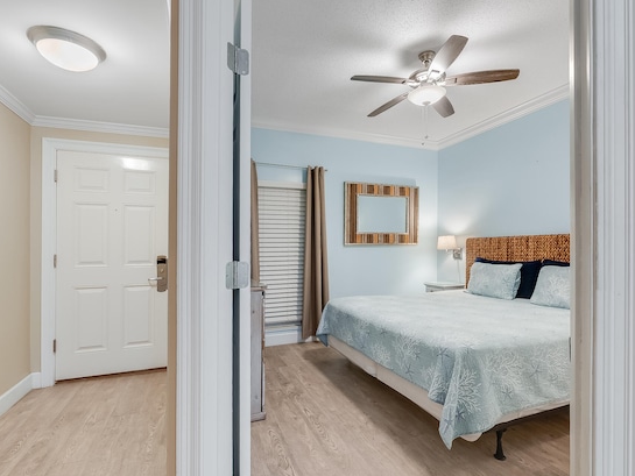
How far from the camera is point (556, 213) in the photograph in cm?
325

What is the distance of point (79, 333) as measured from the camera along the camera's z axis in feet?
9.46

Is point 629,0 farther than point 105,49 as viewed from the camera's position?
No

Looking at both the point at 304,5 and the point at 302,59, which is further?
the point at 302,59

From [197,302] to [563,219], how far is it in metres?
3.52

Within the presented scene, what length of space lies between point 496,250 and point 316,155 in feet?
7.92

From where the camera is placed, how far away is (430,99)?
2.54 m

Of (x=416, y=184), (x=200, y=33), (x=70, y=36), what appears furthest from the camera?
(x=416, y=184)

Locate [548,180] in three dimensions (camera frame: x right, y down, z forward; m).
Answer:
(2.33, -0.57, 3.34)

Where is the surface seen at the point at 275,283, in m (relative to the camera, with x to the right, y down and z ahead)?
(-0.50, 0.55, 3.95)

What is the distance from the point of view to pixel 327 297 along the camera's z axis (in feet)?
13.1

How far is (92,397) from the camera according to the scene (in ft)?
8.54

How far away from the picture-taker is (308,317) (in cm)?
395

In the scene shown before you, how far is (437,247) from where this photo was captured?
4562 millimetres

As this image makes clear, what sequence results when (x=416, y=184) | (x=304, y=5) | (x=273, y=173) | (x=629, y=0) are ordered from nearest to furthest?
(x=629, y=0) → (x=304, y=5) → (x=273, y=173) → (x=416, y=184)

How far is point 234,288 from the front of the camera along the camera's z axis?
1104 millimetres

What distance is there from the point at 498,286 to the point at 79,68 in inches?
147

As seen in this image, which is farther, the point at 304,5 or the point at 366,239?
the point at 366,239

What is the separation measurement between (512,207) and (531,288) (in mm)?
1017

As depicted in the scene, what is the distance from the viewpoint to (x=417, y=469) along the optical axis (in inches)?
68.5

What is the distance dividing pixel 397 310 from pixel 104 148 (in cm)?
294

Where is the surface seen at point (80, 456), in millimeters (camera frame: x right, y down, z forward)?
(-1367, 1267, 1879)

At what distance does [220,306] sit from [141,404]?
2068 mm
